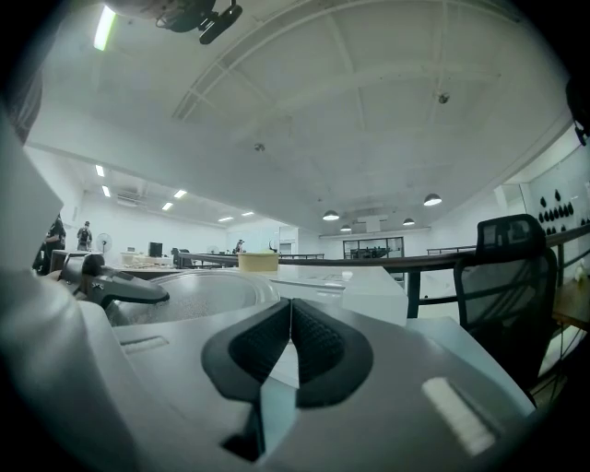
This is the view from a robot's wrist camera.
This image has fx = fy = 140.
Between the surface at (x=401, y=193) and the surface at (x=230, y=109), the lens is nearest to the surface at (x=230, y=109).
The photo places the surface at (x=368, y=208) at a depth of 5.28 m.
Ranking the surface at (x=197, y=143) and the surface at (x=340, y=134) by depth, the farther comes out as the surface at (x=340, y=134).
